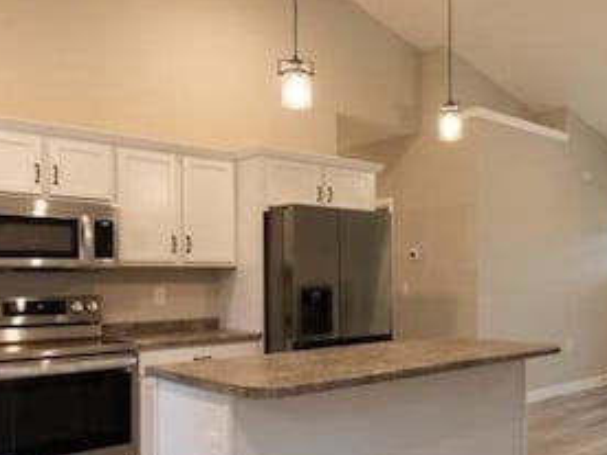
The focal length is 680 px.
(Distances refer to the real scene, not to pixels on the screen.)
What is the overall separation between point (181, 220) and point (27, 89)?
1126 millimetres

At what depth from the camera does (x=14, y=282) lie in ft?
14.1

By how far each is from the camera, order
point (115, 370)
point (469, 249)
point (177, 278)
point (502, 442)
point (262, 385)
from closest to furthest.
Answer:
point (262, 385) → point (502, 442) → point (115, 370) → point (177, 278) → point (469, 249)

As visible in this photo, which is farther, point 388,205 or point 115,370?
point 388,205

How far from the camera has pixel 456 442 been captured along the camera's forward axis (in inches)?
123

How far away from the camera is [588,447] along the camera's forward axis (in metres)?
4.56

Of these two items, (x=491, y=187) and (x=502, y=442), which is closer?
(x=502, y=442)

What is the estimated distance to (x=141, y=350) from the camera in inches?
160

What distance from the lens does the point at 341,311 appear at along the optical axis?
4.68 meters

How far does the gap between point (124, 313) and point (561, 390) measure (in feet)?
14.6

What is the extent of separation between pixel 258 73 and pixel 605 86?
11.3ft

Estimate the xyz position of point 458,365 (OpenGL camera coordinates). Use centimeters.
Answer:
(67, -60, -281)

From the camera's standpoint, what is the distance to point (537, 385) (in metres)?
6.40

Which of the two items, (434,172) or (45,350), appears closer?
(45,350)

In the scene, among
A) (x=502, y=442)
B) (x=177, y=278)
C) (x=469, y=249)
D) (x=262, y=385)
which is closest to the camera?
(x=262, y=385)

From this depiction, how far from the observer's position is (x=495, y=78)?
675 cm

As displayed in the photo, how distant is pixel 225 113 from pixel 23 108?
4.32 feet

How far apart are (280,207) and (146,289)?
105 cm

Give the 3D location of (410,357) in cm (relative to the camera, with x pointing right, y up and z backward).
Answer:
(48, -58, -294)

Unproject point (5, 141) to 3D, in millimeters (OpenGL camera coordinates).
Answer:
(-1546, 429, -4044)

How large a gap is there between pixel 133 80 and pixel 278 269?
1551 mm

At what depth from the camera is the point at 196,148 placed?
15.5 feet

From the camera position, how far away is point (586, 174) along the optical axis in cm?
721
